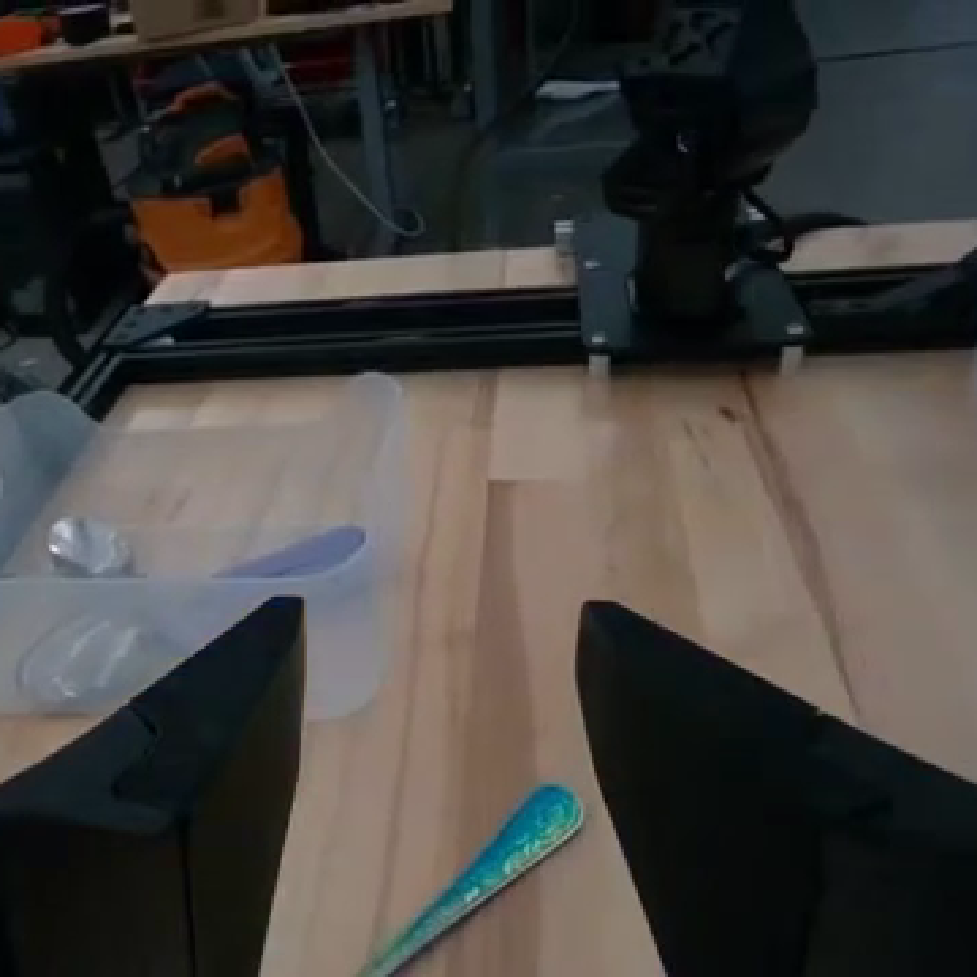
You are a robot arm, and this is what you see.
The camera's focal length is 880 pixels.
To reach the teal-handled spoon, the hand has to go right.
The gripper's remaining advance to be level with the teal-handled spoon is 0.143 metres.
